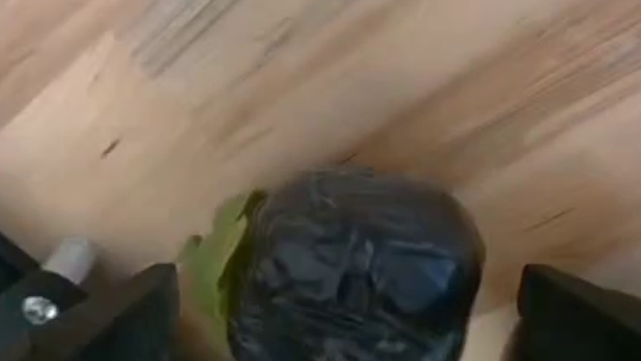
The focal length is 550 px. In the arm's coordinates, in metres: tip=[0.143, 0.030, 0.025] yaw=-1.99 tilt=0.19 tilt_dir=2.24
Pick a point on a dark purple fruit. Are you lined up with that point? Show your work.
Dark purple fruit: at (352, 326)
Where the gripper would land: (359, 289)
Gap right in the picture ≈ -0.002 m
Gap up in the picture ≈ -0.003 m
Picture right, in the arm's axes = (cos(yaw), sin(yaw)) = (cos(-1.99), sin(-1.99)) = (-0.407, -0.913)
Picture up, in the arm's axes = (-sin(yaw), cos(yaw)) = (0.913, -0.407)
Move = gap right * picture right + gap up * picture up = -0.002 * (-0.407, -0.913) + (-0.003) * (0.913, -0.407) = (-0.002, 0.003) m
Goal = tip + move = (0.143, 0.030) + (-0.002, 0.003) = (0.141, 0.033) m
Distance to move = sqrt((-0.002)^2 + 0.003^2) = 0.004 m
Lined up (within 0.02 m)? 0.004 < 0.02, so yes
